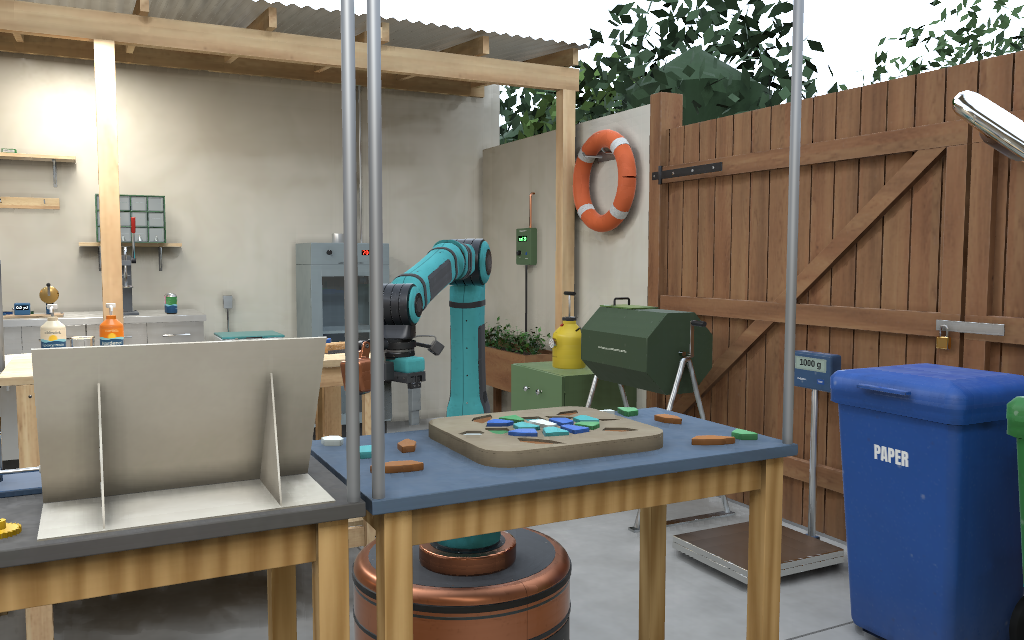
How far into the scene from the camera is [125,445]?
1.33 m

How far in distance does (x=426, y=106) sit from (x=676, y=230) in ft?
8.70

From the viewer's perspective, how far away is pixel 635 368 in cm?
393.7

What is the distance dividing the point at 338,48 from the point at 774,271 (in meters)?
2.60

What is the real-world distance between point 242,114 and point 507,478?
4942 millimetres

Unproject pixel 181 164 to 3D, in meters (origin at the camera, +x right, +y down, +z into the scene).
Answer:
(-2.214, -1.042, 5.602)

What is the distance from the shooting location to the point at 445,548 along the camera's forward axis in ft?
7.15

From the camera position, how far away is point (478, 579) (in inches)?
82.60

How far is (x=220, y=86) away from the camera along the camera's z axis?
5.68 m

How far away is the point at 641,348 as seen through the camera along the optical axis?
388.9 centimetres

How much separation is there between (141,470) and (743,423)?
325.4 centimetres

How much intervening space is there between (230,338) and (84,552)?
440.0 centimetres

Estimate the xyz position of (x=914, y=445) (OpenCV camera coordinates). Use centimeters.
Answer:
(121.3, 37.8, 252.1)

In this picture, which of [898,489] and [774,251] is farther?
[774,251]

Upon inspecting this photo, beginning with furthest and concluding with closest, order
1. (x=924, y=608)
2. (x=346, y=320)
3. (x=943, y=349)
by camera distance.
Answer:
(x=943, y=349) → (x=924, y=608) → (x=346, y=320)

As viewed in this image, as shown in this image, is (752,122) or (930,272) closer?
(930,272)

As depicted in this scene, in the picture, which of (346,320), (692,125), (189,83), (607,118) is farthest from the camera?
(189,83)

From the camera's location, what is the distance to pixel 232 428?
1.40 metres

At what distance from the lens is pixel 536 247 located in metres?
5.83

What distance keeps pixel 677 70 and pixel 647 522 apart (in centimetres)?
435.7

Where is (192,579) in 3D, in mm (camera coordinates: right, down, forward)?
(-484, 393, 1267)

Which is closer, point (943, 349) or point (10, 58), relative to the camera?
point (943, 349)

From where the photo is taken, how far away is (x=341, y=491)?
4.639ft
